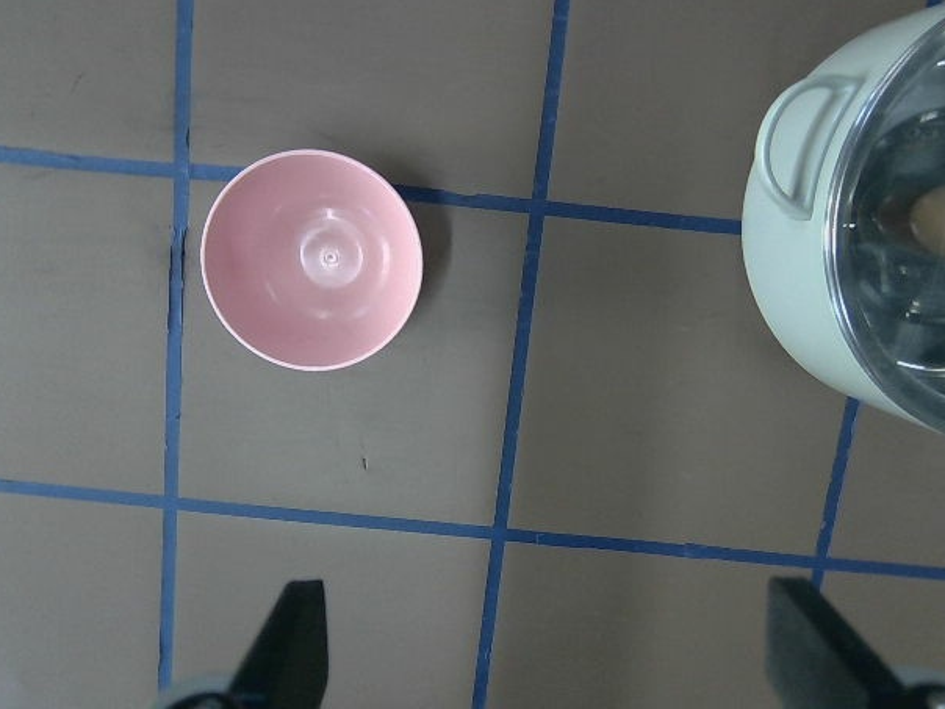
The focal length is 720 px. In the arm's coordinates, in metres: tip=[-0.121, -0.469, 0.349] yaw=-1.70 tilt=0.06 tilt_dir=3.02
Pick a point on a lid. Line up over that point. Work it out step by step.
Lid: at (905, 227)
Going straight down, the gripper lands at: (503, 334)
Error right in the picture: about 0.246 m
Error up in the picture: about 0.072 m
Picture right, in the arm's axes = (cos(yaw), sin(yaw)) = (cos(-1.70), sin(-1.70)) = (-0.129, -0.992)
Picture up, in the arm's axes = (-sin(yaw), cos(yaw)) = (0.992, -0.129)
Move = error right * picture right + error up * picture up = 0.246 * (-0.129, -0.992) + 0.072 * (0.992, -0.129) = (0.040, -0.253) m
Goal = tip + move = (-0.121, -0.469) + (0.040, -0.253) = (-0.081, -0.722) m
Length of the move = sqrt(0.040^2 + (-0.253)^2) = 0.256 m
Lined up before the move (within 0.02 m)? 0.256 >= 0.02, so no
